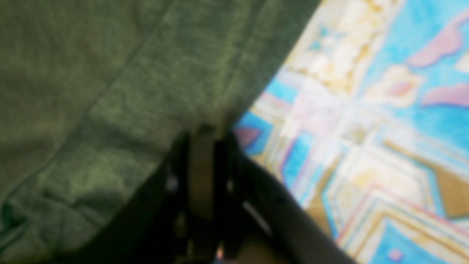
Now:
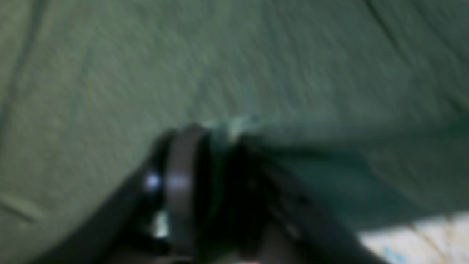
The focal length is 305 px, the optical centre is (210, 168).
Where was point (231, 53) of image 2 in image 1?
out of view
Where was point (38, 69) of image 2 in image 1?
out of view
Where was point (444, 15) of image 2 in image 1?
out of view
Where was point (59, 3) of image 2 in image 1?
out of view
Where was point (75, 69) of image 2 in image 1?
out of view
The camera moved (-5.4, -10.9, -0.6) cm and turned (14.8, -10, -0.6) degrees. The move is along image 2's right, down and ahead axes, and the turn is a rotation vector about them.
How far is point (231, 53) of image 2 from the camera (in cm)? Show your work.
Match in image 1: out of view, so can't triangulate
Depth ≈ 18.3 cm
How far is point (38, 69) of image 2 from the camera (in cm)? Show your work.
Match in image 1: out of view, so can't triangulate
Depth ≈ 29.5 cm
